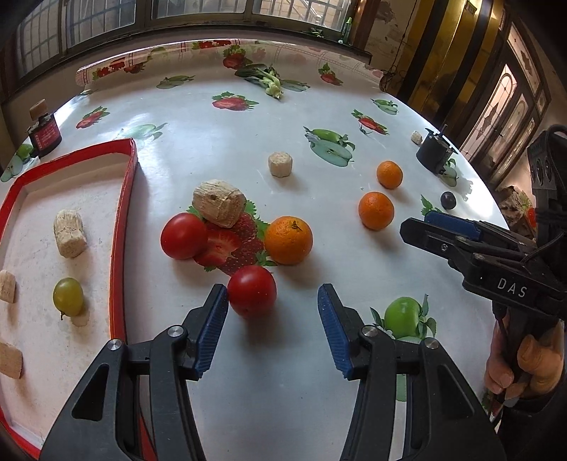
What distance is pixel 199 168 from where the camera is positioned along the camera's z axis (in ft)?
0.677

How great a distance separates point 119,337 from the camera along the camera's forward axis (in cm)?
9.3

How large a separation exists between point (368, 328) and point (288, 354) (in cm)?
7.0

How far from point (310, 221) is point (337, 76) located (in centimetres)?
57.1

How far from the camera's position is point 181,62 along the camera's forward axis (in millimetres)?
380

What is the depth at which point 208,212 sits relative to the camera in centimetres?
15.3

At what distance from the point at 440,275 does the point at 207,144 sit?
30.2 cm

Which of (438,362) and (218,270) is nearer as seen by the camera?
(438,362)

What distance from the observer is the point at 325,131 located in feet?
0.974

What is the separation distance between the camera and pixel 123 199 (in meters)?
0.141

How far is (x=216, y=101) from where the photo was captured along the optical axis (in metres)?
0.304

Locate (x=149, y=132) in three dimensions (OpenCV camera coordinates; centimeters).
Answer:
(-16.3, -13.2, 23.4)

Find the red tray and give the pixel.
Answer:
(122, 227)

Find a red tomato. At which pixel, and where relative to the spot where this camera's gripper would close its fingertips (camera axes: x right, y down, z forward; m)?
[252, 291], offset (-0.011, -0.002, -0.011)

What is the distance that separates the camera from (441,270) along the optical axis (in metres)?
0.187

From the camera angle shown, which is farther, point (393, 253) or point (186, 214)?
point (393, 253)

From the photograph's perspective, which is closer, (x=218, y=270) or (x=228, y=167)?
(x=218, y=270)

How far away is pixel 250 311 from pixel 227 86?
1.375ft

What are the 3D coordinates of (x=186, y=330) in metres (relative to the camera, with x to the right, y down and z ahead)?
(-0.034, 0.038, 0.075)
